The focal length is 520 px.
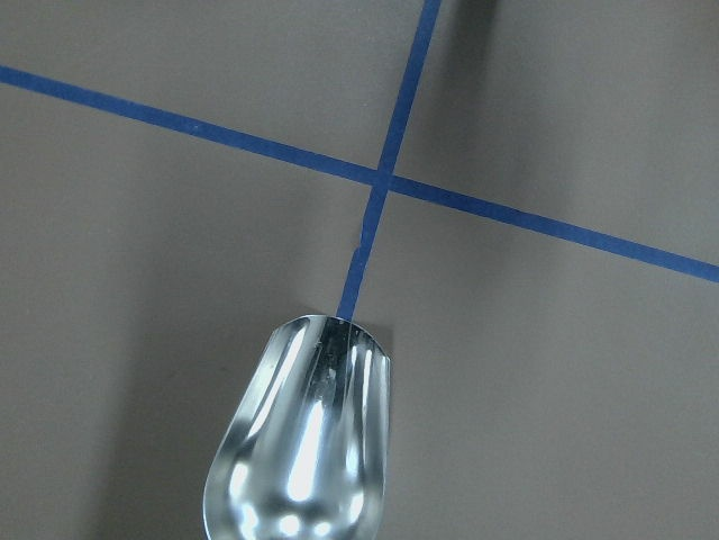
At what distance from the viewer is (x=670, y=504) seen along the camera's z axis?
0.323 meters

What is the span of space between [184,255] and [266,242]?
5.0cm

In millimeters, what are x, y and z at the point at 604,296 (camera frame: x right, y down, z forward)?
(151, 17, 321)

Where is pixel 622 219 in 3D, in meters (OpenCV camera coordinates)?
(0.162, -0.030, 0.321)

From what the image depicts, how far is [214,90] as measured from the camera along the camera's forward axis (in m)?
0.315

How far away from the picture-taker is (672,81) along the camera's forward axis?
12.62 inches

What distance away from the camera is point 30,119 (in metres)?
0.313

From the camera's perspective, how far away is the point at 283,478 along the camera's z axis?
0.937ft

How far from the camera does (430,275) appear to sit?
31.9 cm

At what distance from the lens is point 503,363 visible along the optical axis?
1.052 ft

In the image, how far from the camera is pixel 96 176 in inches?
12.37

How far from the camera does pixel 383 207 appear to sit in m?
0.318

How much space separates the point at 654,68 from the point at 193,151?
28.8cm

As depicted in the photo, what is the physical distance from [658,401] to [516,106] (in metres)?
0.203

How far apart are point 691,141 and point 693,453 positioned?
195 millimetres

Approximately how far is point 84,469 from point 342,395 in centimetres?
16.6

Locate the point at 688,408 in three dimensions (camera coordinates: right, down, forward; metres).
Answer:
(0.204, 0.088, 0.323)

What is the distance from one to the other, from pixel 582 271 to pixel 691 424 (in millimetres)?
118
